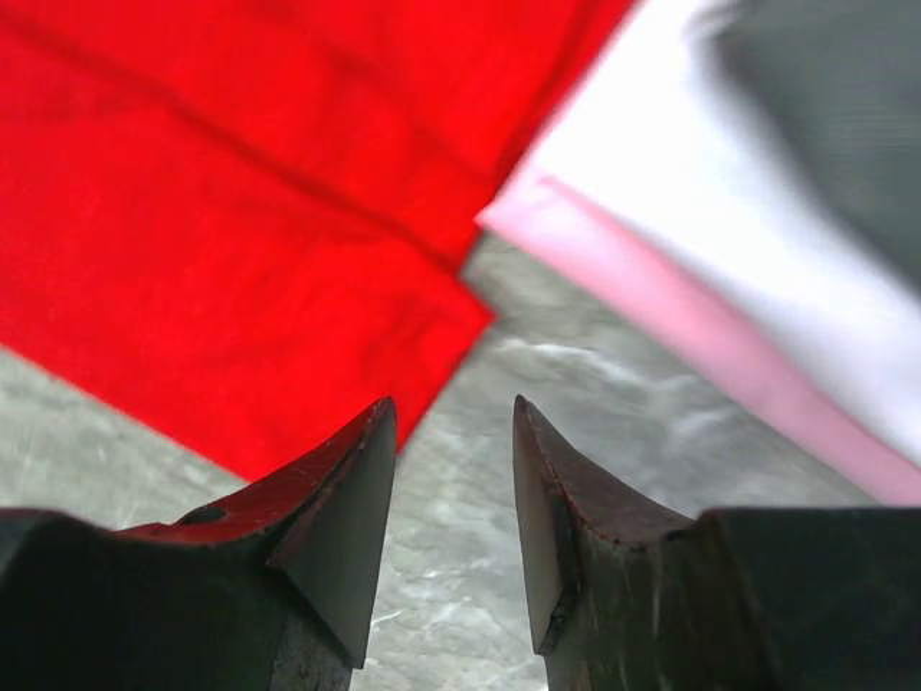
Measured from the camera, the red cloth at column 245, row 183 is 16.7 centimetres away.
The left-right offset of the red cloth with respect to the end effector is 6.2 centimetres to the left.
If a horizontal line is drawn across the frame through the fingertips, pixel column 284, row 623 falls below it.
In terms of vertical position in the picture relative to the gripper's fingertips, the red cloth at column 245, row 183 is further up.
